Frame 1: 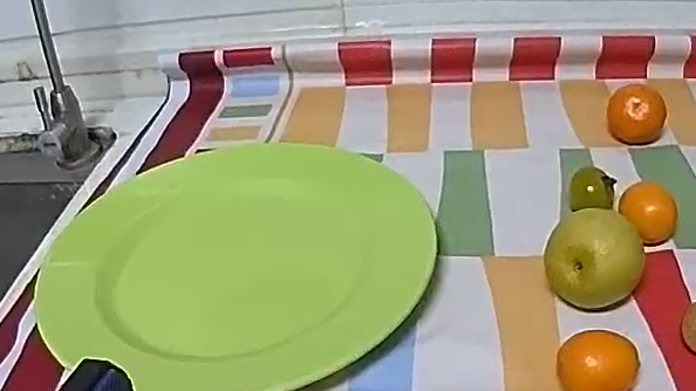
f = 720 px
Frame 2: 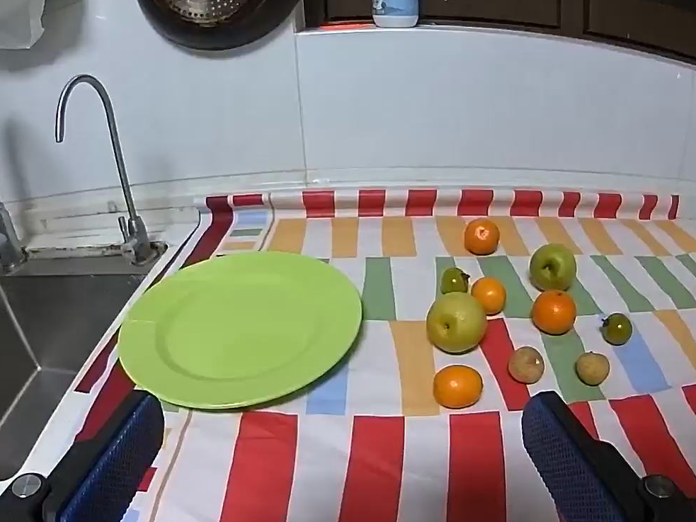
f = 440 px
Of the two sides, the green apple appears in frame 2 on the right.
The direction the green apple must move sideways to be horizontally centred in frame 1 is left.
